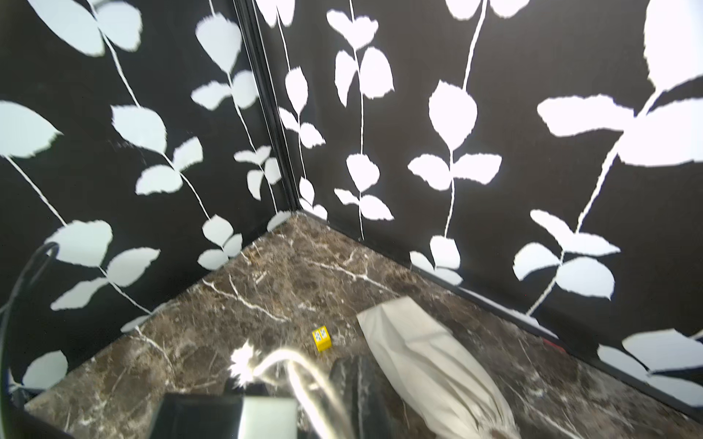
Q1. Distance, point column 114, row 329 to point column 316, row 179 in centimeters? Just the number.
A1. 61.9

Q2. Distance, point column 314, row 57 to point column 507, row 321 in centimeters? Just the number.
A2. 67.1

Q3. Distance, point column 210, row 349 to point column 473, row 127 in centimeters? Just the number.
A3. 65.1

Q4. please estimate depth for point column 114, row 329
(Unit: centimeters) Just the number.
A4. 59.2

